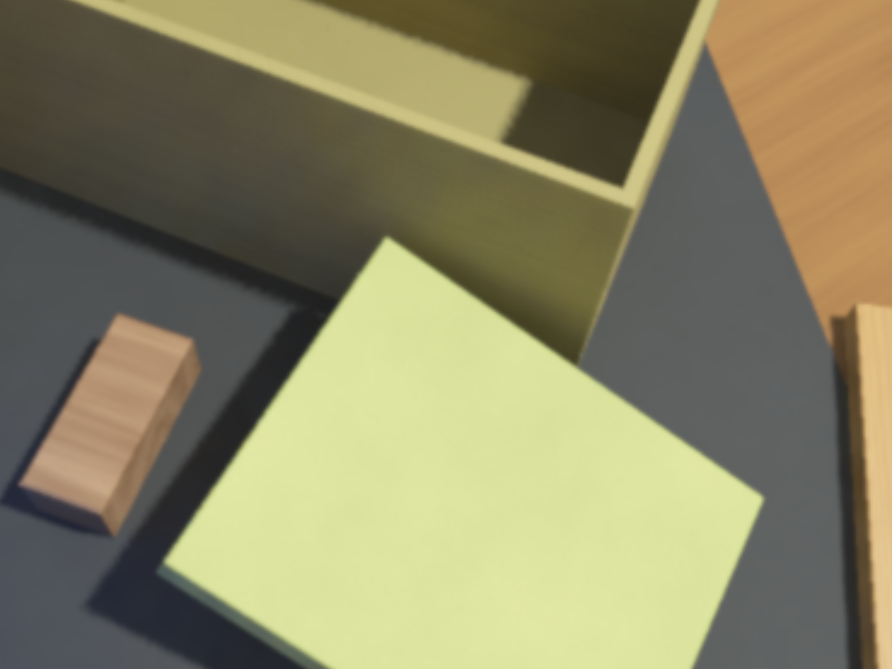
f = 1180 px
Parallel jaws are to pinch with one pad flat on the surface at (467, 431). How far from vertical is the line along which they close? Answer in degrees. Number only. 17
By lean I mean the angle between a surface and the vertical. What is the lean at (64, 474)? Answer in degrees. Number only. 90
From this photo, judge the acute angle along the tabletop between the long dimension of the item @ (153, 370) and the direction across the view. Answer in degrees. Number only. 70
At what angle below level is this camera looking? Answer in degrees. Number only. 62
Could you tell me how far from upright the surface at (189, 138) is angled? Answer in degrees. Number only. 0
